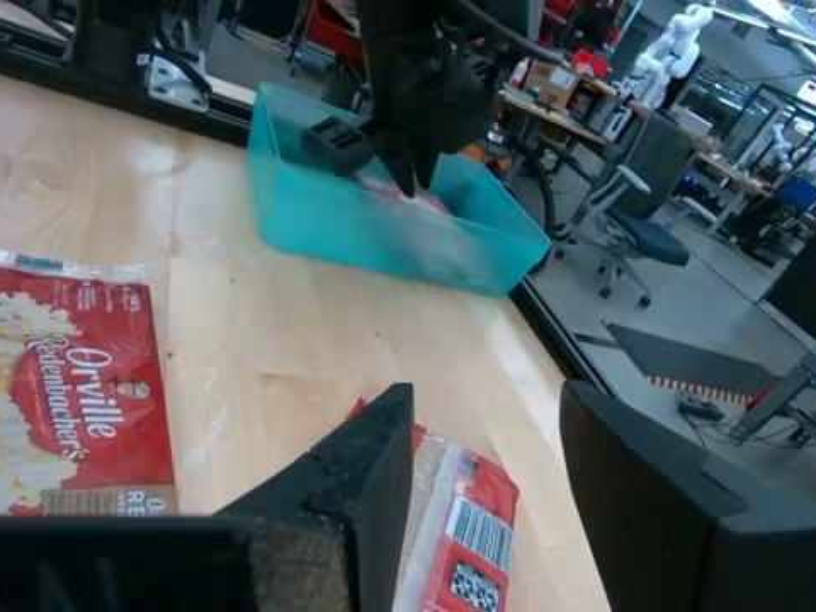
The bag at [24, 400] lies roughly 20 centimetres from the fingertips.
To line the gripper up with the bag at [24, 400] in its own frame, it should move 17 centimetres to the left and 5 centimetres down.
